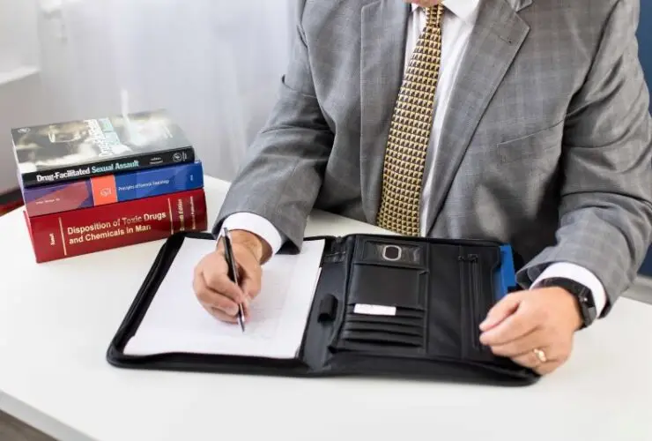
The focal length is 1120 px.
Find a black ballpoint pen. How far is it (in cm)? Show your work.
Position in the image: (233, 272)
Edge pixels: (225, 228), (243, 332)
Span in pixels = √((243 − 225)² + (332 − 228)²) = 106 px
Physical span ≈ 13.2 cm
Distance = focal length × physical span / span in pixels = 1120 × 13.2 / 106 = 139.5 cm
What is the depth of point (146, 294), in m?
1.440
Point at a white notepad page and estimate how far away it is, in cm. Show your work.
Position in the image: (219, 336)
Edge pixels: (126, 345), (313, 292)
Span in pixels = √((313 − 126)² + (345 − 292)²) = 194 px
Physical span ≈ 24.2 cm
Distance = focal length × physical span / span in pixels = 1120 × 24.2 / 194 = 139.7 cm
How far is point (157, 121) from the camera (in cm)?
165.5
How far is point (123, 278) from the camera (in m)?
1.502
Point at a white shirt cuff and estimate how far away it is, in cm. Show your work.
Position in the image: (578, 278)
Edge pixels: (547, 267), (606, 295)
Span in pixels = √((606 − 547)² + (295 − 267)²) = 65 px
Physical span ≈ 8.1 cm
Distance = focal length × physical span / span in pixels = 1120 × 8.1 / 65 = 139.6 cm
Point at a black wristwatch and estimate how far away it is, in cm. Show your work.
Position in the image: (579, 295)
Edge pixels: (552, 277), (596, 315)
Span in pixels = √((596 − 552)² + (315 − 277)²) = 58 px
Physical span ≈ 7.1 cm
Distance = focal length × physical span / span in pixels = 1120 × 7.1 / 58 = 137.1 cm
